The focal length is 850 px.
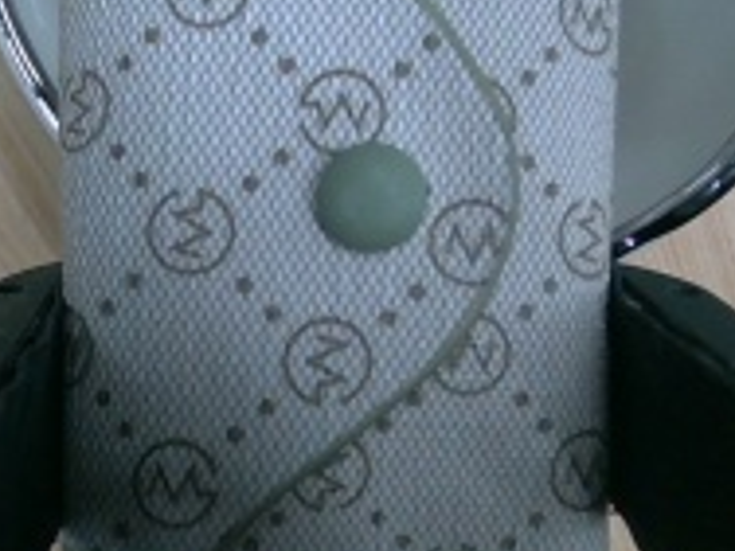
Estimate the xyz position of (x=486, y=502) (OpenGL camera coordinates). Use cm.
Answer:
(1.1, -2.2, -8.6)

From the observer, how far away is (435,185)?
83 millimetres

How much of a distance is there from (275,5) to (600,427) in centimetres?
5.3

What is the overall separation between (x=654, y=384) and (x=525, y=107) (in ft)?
0.096

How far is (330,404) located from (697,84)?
0.291 feet

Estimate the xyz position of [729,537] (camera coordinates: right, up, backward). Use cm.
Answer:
(3.0, -2.2, -7.5)

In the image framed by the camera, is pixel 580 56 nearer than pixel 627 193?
Yes

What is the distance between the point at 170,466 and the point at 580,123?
5.2cm

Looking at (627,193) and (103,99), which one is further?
(627,193)

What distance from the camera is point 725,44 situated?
137mm

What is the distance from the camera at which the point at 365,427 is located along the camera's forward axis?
84 mm

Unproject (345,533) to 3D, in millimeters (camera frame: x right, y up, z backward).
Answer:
(-2, -25, -84)

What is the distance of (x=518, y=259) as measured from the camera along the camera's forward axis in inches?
3.34

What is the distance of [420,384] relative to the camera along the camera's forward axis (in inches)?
3.32

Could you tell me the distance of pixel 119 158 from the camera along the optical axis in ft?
0.260

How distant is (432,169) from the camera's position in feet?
0.272

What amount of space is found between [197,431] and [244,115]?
0.031 m

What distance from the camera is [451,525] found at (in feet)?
0.281

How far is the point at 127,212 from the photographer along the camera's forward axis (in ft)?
0.261
